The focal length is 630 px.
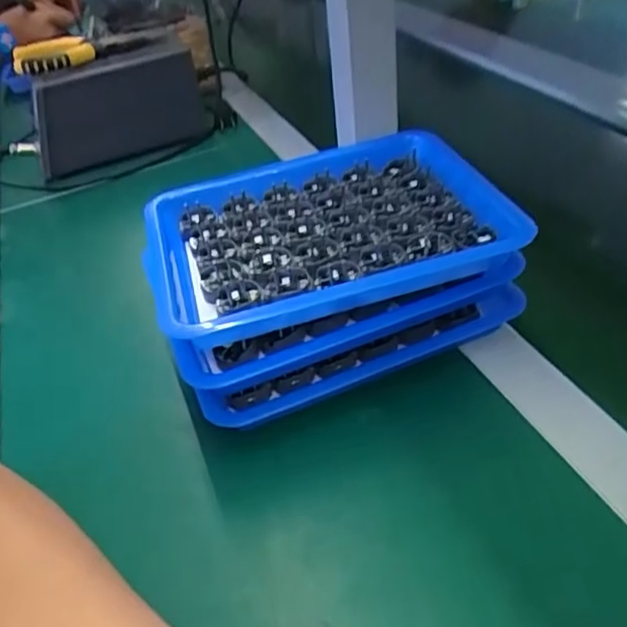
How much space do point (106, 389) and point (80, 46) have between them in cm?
43.9

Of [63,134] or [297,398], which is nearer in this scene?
[297,398]

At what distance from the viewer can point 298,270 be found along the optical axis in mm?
378

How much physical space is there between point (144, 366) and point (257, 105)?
1.903 ft

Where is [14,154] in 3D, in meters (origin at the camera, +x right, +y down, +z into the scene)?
(-0.344, -0.183, 0.730)

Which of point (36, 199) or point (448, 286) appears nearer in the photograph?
point (448, 286)

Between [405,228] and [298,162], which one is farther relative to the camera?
[298,162]

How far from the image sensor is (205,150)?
74.0 cm

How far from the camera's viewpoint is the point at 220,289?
0.376 metres

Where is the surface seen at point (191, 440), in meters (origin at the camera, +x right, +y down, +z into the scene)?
(-0.074, 0.077, 0.385)

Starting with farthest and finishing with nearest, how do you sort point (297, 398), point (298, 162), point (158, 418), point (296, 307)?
point (298, 162) → point (158, 418) → point (297, 398) → point (296, 307)

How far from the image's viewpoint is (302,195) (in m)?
0.447

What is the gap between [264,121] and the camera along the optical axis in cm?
97.2

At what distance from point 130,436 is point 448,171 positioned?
279 millimetres

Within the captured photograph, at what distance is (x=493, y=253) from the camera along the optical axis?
1.150 feet

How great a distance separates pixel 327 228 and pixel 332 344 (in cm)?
9.2

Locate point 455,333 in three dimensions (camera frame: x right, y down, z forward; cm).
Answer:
(8.8, 1.2, 39.2)

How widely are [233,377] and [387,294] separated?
0.317 ft

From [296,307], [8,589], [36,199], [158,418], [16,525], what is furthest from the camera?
[36,199]

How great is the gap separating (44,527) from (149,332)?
0.844ft

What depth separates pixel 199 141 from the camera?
77.8 cm

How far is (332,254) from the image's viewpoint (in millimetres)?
387

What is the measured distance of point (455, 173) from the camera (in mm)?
432
